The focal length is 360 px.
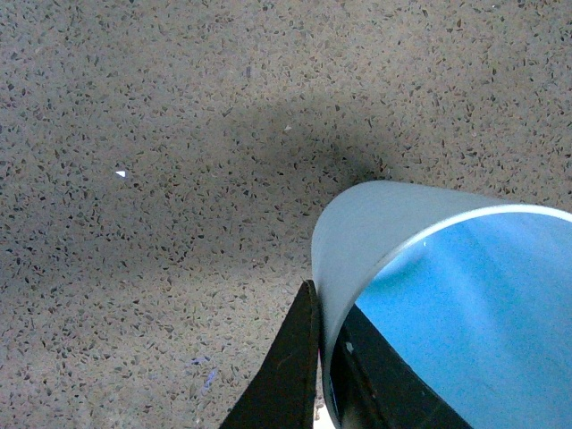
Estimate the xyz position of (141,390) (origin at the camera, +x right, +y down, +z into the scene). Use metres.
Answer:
(-0.065, 0.078, 0.161)

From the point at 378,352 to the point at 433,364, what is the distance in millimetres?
65

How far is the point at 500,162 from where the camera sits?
17.5 centimetres

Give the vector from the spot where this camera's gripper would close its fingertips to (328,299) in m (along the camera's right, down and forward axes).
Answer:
(0.001, -0.002, -0.017)

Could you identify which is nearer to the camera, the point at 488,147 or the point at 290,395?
the point at 290,395

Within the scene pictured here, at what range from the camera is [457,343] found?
12.5cm

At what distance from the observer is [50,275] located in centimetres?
16.0

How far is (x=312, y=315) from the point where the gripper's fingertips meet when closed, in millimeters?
20

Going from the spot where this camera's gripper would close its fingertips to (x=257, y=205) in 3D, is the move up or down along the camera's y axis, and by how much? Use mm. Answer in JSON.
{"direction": "up", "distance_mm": 28}

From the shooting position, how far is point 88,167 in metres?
0.163

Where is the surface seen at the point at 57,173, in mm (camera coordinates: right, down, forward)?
(-104, -21, 162)

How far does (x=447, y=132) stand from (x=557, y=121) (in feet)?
0.191

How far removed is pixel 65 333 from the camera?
0.524 feet

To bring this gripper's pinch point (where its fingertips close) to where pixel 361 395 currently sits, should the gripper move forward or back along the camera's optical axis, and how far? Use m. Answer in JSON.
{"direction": "back", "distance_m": 0.036}

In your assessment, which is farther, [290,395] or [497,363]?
[497,363]

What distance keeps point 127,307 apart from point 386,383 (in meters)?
0.134

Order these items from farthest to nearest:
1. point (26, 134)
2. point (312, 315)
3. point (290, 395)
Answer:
1. point (26, 134)
2. point (312, 315)
3. point (290, 395)

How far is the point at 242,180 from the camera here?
0.167 metres

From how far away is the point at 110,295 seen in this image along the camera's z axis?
0.161m

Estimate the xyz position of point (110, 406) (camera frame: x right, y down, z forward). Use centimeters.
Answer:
(-7.9, 8.4, 16.0)

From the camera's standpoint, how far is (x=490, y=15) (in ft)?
0.587

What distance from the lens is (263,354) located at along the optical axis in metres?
0.165

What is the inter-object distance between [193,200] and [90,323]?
0.238 feet

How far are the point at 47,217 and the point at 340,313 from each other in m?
0.149

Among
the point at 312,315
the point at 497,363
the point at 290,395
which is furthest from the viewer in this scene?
the point at 497,363

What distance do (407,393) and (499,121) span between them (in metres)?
0.163

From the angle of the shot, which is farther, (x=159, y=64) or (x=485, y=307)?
(x=159, y=64)
